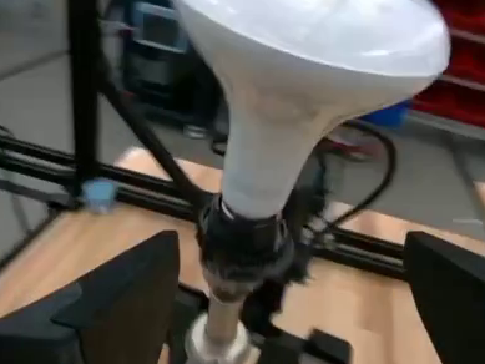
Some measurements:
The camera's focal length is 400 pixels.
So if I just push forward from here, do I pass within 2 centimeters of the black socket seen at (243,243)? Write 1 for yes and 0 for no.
0
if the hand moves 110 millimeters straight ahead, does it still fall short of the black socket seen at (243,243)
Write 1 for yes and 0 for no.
0
